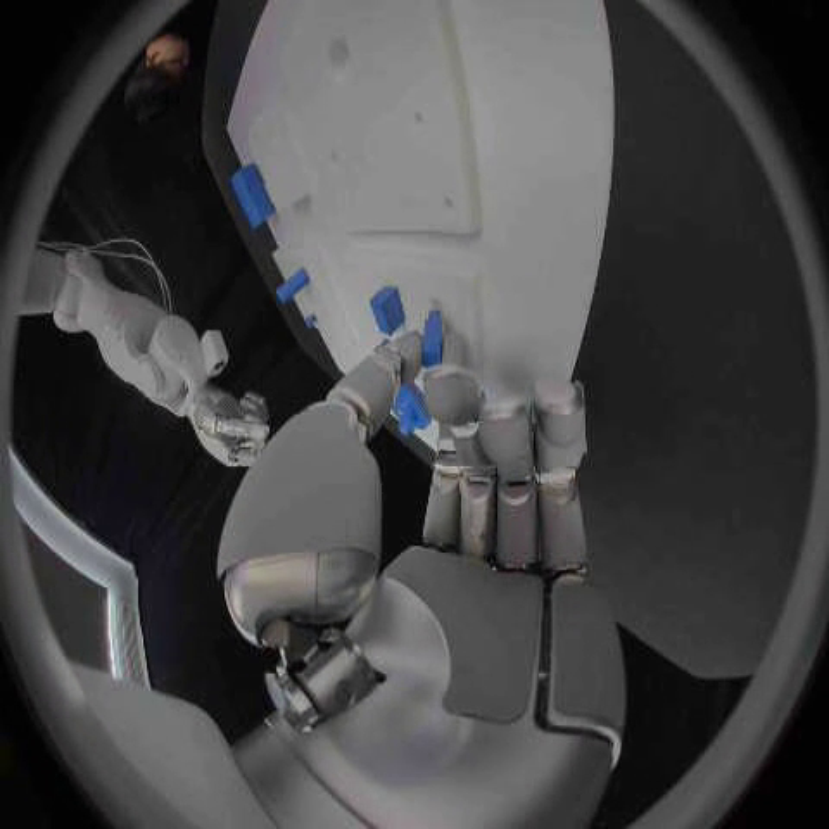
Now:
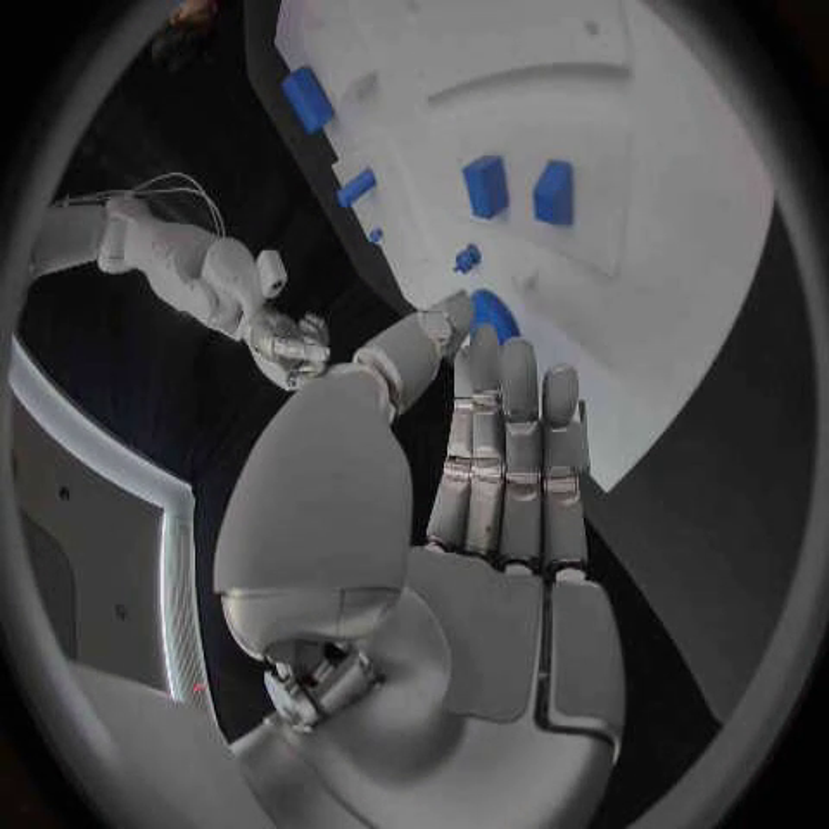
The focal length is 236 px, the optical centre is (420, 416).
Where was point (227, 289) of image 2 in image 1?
[172, 366]
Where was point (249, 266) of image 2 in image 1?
[194, 345]
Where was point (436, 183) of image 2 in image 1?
[357, 290]
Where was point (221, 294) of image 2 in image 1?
[167, 370]
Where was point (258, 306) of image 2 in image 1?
[201, 385]
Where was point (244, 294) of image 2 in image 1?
[189, 372]
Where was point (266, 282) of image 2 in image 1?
[210, 361]
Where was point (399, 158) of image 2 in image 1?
[328, 264]
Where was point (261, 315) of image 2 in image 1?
[204, 393]
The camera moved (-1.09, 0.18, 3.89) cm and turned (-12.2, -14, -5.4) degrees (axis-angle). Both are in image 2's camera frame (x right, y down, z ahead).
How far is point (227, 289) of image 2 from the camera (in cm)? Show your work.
Same point in image 1: (172, 366)
Lens distortion: too large to triangulate
Depth ≈ 24.0 cm
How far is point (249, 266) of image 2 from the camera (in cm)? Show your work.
Same point in image 1: (194, 345)
Lens distortion: too large to triangulate
Depth ≈ 25.3 cm
